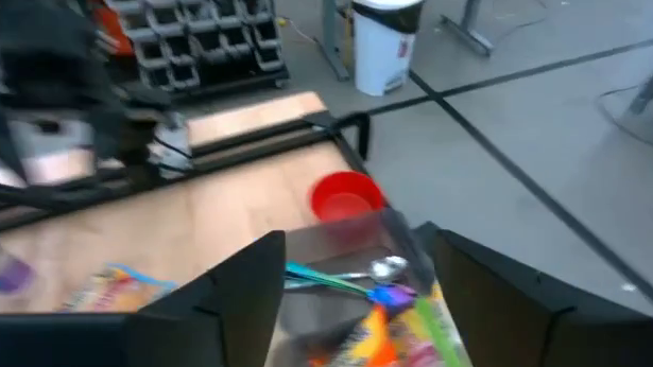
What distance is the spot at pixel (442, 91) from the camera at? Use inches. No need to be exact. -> I'd say 92 in.
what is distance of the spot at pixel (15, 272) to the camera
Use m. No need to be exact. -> About 0.46 m.
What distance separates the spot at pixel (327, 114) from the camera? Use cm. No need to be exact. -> Approximately 73 cm.
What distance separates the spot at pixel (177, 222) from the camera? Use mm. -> That's 575 mm.
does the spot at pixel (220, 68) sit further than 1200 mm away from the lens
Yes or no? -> Yes
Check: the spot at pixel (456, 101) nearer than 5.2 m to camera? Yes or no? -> Yes
